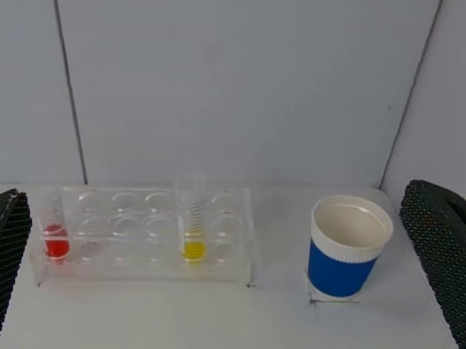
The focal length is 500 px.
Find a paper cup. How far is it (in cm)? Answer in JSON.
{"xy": [351, 227], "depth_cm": 49.2}
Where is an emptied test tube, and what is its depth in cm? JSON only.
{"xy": [189, 213], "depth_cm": 48.2}
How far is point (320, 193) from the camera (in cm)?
65.4
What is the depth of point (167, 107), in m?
0.595
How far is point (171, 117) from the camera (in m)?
0.605
